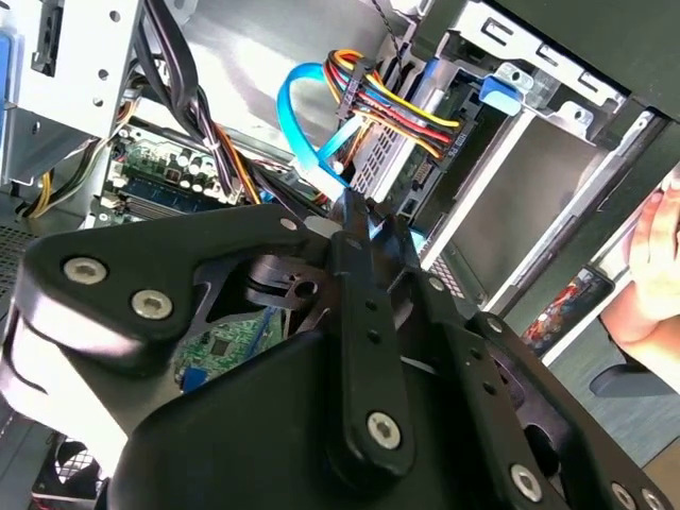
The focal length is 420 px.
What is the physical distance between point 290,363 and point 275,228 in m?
0.04

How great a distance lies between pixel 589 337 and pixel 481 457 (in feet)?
6.55

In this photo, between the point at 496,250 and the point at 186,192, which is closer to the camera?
the point at 496,250

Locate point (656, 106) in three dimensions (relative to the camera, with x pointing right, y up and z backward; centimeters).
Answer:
(12.7, 5.8, -16.6)

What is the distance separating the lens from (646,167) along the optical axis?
0.18 meters

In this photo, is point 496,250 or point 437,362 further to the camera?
point 496,250

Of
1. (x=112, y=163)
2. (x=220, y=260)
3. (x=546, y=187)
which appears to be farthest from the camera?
(x=112, y=163)

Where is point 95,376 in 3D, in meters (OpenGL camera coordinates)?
(-0.039, -0.020, -0.066)

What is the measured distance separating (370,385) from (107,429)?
42 millimetres

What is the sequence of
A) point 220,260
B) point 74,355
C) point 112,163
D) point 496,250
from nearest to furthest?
point 74,355
point 220,260
point 496,250
point 112,163

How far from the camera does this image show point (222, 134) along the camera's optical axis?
0.26 m

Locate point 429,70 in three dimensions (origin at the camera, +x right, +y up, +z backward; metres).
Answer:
(0.045, 0.089, -0.206)

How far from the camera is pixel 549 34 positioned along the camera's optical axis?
14.7cm

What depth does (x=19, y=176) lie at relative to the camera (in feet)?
0.57

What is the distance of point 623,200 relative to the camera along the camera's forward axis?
186mm

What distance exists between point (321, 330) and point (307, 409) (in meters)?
0.02

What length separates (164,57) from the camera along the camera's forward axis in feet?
0.65

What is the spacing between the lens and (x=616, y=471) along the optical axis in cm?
8.2

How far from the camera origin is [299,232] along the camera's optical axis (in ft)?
0.36

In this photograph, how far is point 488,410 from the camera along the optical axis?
0.08m

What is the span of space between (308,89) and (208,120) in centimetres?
9.9

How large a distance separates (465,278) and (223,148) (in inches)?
6.97
